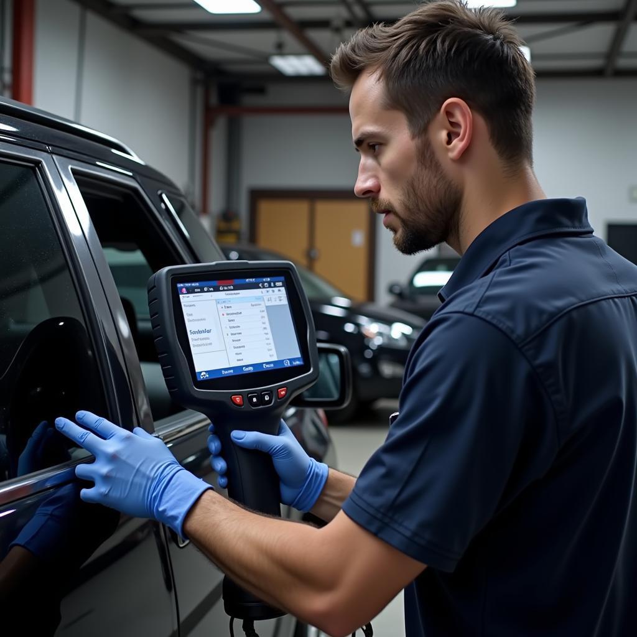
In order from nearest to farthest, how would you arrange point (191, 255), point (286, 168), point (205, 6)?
1. point (191, 255)
2. point (205, 6)
3. point (286, 168)

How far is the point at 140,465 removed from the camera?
4.01ft

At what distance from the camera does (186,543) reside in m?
1.41

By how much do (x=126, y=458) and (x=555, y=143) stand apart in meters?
11.9

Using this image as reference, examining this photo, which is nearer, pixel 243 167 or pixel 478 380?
pixel 478 380

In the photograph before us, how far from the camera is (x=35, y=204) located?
51.6 inches

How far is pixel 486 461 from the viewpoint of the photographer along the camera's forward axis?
100 cm

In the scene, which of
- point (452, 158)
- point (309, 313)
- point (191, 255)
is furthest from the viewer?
point (191, 255)

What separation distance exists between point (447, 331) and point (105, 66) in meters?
9.29

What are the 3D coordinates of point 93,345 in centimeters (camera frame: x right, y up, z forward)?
(-36, -4, 132)

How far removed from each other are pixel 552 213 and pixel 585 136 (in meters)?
11.8

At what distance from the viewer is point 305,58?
10688 mm

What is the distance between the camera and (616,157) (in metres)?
12.1

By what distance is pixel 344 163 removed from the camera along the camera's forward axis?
42.9 ft

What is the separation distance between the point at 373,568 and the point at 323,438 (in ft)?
4.20

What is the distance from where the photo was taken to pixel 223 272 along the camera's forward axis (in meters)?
1.41

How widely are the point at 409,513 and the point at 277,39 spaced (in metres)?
10.6

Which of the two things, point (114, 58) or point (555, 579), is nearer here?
point (555, 579)

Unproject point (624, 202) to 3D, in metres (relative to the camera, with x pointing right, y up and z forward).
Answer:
(4.47, 1.69, 12.09)

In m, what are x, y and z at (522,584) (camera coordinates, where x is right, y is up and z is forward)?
(0.27, -0.35, 1.08)

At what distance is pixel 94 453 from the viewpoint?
4.01 ft

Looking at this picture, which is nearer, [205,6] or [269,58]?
[205,6]

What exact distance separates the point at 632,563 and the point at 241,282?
2.50 ft
